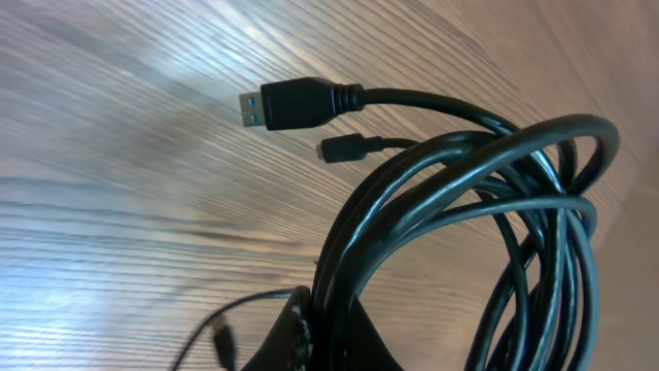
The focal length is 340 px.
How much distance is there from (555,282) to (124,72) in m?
0.271

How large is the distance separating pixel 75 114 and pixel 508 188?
0.859 ft

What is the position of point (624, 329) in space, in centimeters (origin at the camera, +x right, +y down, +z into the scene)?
(58.3, 28.4, 65.8)

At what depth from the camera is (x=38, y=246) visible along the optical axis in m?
0.235

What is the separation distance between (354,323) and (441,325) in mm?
502

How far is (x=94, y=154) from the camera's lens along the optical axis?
0.771ft

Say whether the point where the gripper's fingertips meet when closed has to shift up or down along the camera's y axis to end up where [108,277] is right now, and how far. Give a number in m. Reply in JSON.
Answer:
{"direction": "down", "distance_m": 0.039}

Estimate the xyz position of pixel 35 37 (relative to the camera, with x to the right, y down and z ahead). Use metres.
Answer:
(-0.181, -0.091, 0.204)

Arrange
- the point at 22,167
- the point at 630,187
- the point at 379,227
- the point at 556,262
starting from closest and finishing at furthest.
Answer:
the point at 379,227, the point at 556,262, the point at 22,167, the point at 630,187

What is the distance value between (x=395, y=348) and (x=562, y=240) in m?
0.426

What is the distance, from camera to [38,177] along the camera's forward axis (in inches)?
8.80

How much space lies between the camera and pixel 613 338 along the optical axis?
666 millimetres

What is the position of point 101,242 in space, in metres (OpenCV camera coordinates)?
(-0.175, 0.043, 0.254)

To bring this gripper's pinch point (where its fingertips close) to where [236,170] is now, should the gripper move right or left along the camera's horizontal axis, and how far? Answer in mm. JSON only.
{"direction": "left", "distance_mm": 80}

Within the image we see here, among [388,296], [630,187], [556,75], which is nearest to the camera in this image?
[388,296]

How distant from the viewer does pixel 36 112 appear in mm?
214

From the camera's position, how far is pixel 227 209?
0.294 meters

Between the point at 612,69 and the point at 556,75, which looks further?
the point at 612,69

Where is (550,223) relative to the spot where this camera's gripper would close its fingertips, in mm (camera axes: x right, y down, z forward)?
(70, -22, 8)

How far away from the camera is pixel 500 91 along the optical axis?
42.3cm

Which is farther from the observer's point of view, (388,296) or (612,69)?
(612,69)

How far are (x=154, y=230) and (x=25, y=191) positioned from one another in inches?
3.35

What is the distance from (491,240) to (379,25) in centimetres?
36.5

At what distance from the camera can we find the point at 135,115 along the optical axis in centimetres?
24.1

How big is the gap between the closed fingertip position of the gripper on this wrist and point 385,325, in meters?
0.388

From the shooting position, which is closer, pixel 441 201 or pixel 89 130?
pixel 441 201

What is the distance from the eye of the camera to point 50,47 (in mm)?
208
